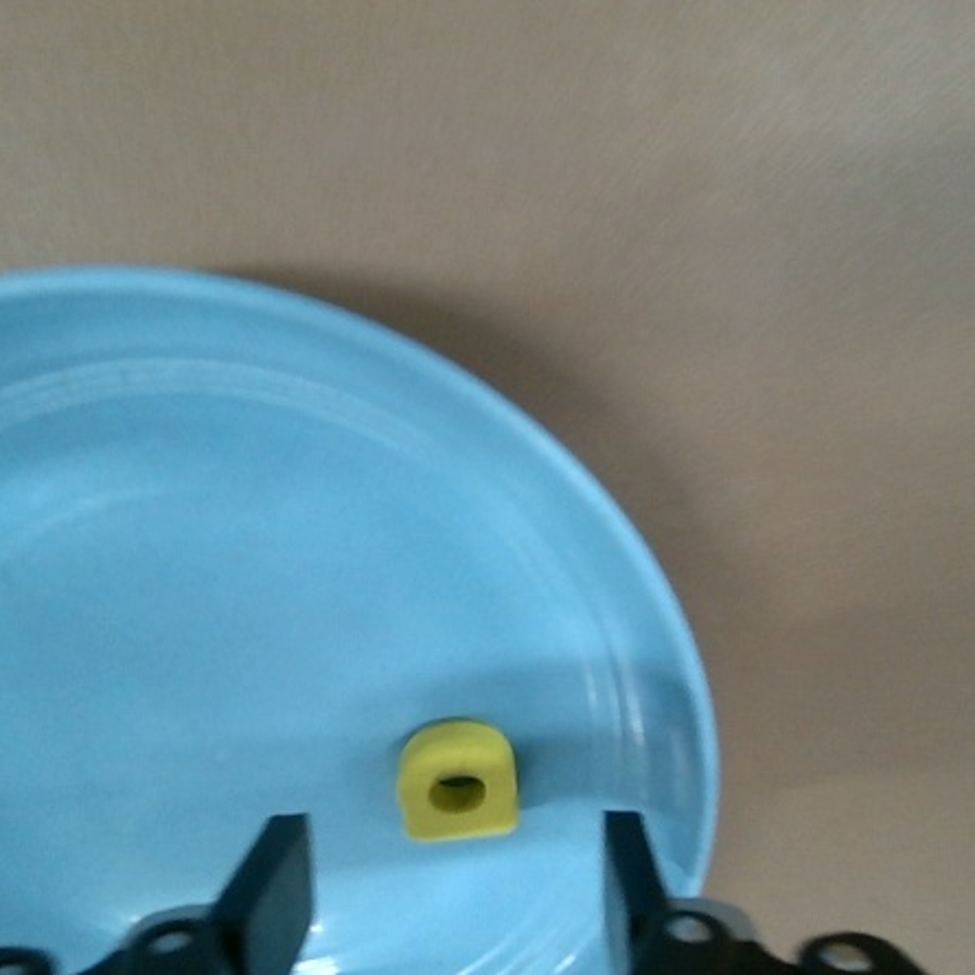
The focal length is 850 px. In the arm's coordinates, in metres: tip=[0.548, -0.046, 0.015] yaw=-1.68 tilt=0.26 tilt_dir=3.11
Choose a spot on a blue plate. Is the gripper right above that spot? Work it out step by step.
Blue plate: at (134, 594)
Going straight down, the gripper lands at: (459, 820)
Gap right in the picture ~ -0.063 m
Gap up in the picture ~ 0.047 m
Picture right, in the arm's axes = (cos(yaw), sin(yaw)) = (cos(-1.68), sin(-1.68)) = (-0.109, -0.994)
Picture up, in the arm's axes = (-sin(yaw), cos(yaw)) = (0.994, -0.109)
Move = gap right * picture right + gap up * picture up = -0.063 * (-0.109, -0.994) + 0.047 * (0.994, -0.109) = (0.054, 0.057) m
Target = tip + move = (0.548, -0.046) + (0.054, 0.057) = (0.602, 0.011) m
Distance to move = sqrt(0.054**2 + 0.057**2) = 0.079 m
Lined up (within 0.02 m)? 0.079 >= 0.02, so no
